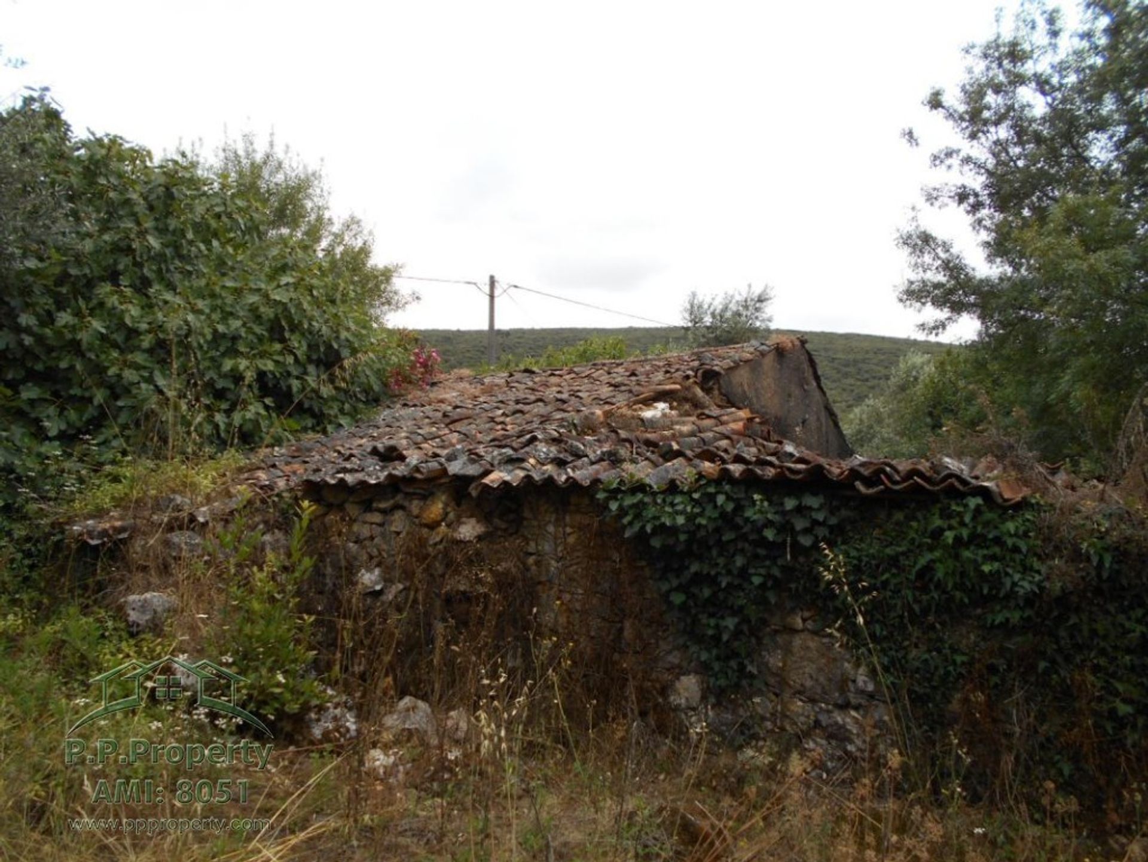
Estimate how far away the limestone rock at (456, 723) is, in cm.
420.3
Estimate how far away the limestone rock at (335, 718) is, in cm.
466.8
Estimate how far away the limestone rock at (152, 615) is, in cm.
560.2
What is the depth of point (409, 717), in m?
4.71
